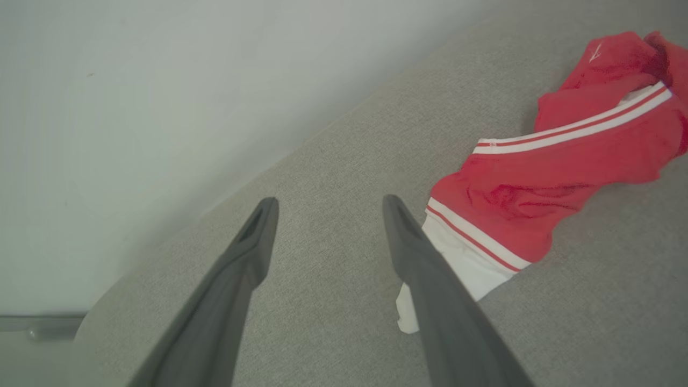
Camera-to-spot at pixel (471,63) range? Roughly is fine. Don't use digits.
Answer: Thirty-six centimetres
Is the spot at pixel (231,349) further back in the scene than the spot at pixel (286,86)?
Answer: No
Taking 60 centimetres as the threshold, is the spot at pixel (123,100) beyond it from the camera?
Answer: No
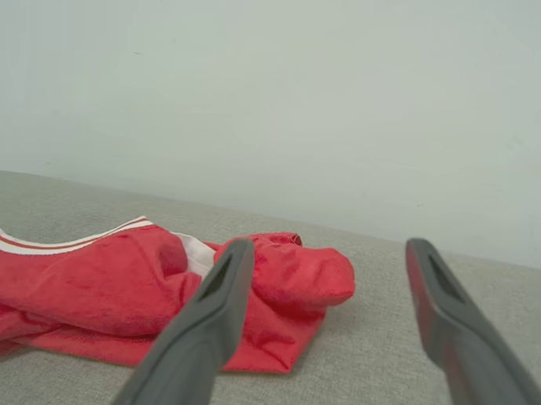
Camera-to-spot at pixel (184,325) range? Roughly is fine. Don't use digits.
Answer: Eight centimetres
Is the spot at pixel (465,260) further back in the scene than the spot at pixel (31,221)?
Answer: No
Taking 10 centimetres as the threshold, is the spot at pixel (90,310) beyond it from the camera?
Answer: Yes
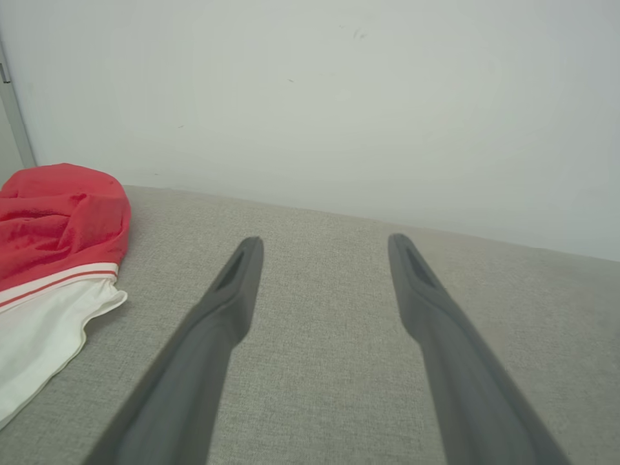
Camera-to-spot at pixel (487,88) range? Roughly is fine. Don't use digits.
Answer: Fifty-two centimetres
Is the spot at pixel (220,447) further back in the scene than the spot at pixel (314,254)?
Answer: No
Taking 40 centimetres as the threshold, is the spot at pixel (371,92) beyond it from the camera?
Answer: Yes
